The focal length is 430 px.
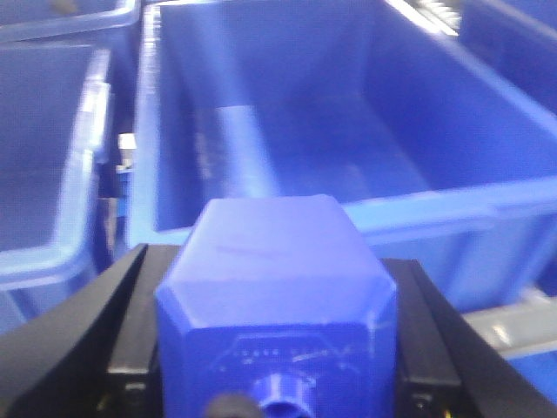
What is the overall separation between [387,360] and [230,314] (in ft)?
0.092

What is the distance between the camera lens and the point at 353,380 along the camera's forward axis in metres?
0.071

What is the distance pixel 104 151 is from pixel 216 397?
14.41 inches

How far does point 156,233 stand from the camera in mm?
280

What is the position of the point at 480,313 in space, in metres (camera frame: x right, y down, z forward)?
(0.181, 0.106, 0.375)

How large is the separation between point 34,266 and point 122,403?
0.708 ft

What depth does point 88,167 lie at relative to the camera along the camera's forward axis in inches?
13.62

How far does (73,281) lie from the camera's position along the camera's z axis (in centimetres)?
27.8

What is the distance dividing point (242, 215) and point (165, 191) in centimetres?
25.6

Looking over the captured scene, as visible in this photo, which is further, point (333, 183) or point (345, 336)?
point (333, 183)

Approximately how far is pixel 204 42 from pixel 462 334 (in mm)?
618

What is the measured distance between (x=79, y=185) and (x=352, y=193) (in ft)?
1.057

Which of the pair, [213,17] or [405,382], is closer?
[405,382]

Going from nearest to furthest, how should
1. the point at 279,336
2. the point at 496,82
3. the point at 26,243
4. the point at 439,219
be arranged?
the point at 279,336, the point at 439,219, the point at 496,82, the point at 26,243

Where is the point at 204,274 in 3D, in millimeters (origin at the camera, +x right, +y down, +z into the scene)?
(-12, 15, 78)

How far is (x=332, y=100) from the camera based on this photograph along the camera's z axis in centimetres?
72.0

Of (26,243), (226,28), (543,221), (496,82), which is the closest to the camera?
(543,221)

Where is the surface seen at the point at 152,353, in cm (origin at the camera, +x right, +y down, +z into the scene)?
(-2.1, 2.9, 7.7)

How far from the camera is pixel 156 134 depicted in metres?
0.369

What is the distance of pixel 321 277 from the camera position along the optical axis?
0.077m

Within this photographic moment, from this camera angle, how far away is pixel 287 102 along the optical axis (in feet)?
2.310

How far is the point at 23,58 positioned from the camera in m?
0.526

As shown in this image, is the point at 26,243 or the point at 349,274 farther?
the point at 26,243
